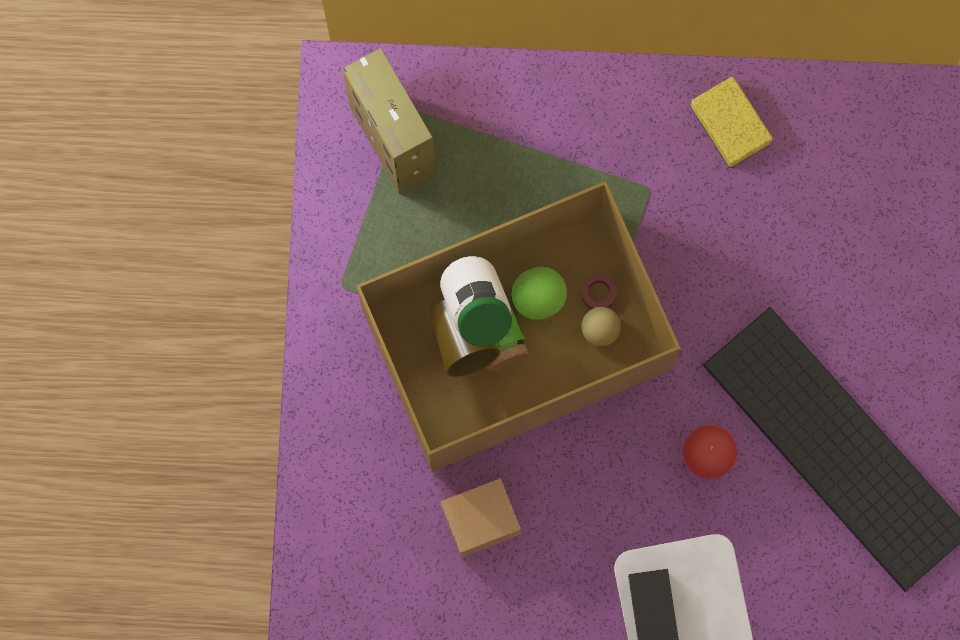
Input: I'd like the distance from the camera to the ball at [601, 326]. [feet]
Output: 13.8 ft
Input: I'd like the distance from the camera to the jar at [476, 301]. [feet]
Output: 13.3 ft
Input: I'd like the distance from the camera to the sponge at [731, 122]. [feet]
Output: 14.1 ft
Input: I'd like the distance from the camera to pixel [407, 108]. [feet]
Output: 13.5 ft
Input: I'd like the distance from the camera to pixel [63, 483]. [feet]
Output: 17.0 ft
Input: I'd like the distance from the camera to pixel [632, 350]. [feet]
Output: 14.0 ft
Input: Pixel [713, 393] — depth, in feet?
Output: 14.0 ft
